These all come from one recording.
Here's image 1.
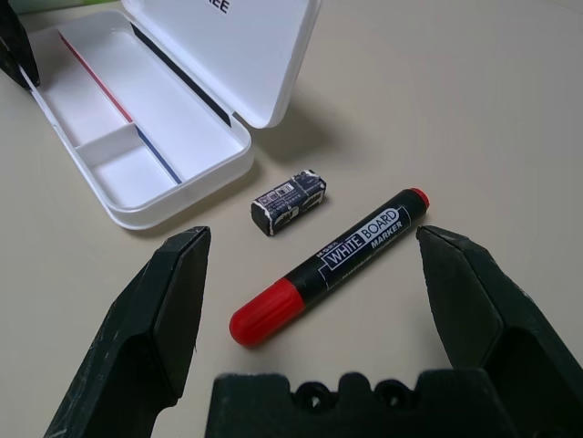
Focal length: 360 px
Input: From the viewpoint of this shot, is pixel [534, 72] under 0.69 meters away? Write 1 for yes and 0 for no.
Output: 1
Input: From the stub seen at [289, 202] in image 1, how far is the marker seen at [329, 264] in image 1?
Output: 0.042 meters
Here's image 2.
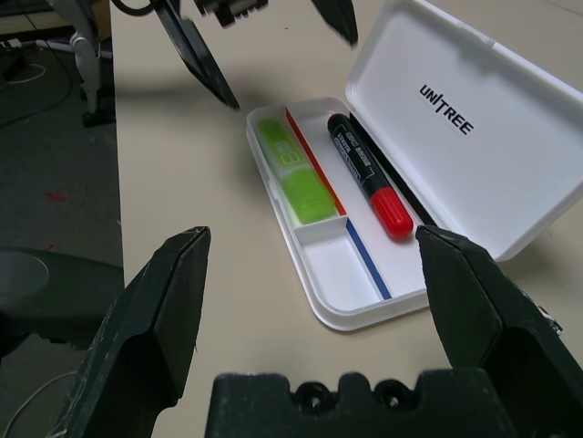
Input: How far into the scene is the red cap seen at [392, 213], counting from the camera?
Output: 0.219 meters
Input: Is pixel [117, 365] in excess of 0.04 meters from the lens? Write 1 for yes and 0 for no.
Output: 1
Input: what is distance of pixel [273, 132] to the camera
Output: 0.280 meters
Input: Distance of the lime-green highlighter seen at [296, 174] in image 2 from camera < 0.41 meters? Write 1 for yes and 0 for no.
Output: 1
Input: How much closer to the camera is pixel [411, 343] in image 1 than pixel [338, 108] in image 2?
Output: 0.144 meters
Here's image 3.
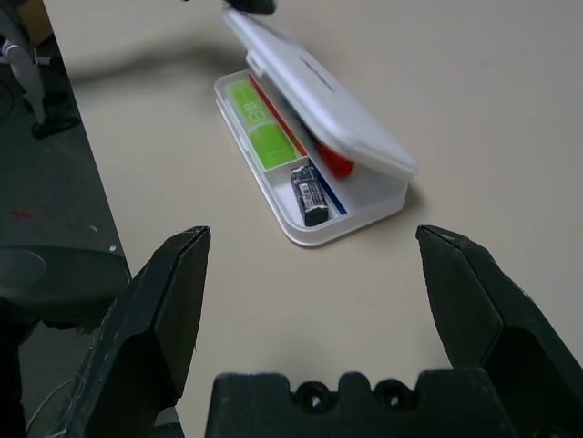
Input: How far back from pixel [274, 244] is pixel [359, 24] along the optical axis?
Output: 0.173 meters
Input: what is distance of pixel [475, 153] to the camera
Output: 0.262 meters
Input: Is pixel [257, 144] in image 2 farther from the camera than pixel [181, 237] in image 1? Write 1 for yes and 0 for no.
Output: 1
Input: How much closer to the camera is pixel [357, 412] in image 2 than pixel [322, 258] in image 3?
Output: 0.161 meters
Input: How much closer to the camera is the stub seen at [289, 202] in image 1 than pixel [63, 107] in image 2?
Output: 1.473 meters
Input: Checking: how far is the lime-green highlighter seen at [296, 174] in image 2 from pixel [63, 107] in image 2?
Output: 1.827 meters
